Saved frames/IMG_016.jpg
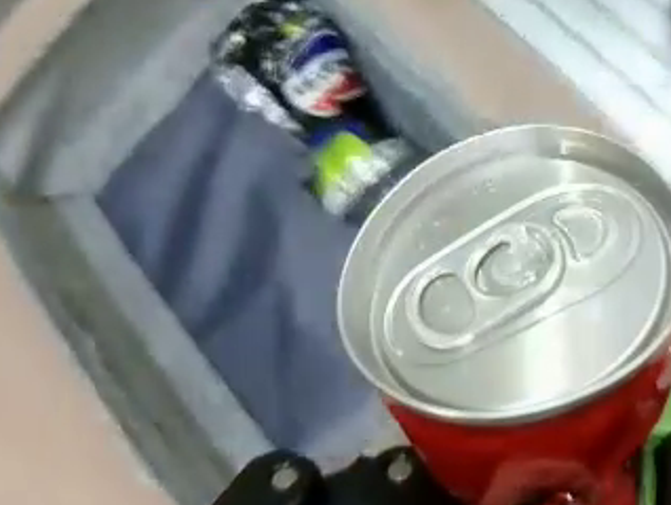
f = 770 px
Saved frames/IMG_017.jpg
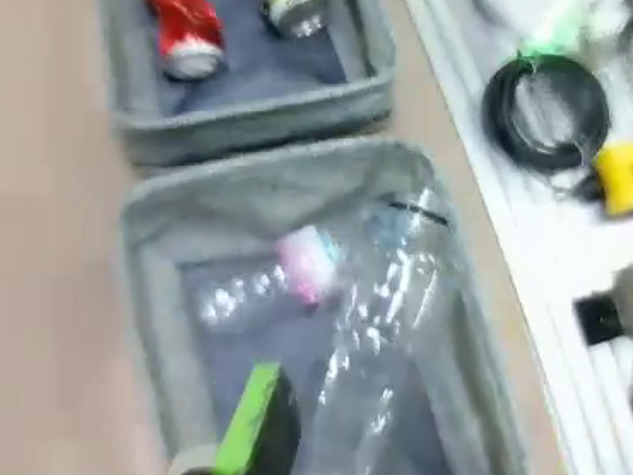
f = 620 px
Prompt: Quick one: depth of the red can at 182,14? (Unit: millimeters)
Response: 487 millimeters.

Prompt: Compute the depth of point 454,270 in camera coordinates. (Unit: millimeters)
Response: 415 millimeters.

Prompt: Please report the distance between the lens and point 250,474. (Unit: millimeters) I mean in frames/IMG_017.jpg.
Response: 107 millimeters.

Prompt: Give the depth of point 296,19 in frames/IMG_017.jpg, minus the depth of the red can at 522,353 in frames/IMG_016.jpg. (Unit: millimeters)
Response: 415 millimeters.

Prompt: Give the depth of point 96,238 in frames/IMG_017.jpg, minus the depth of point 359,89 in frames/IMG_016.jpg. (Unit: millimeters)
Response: 107 millimeters.

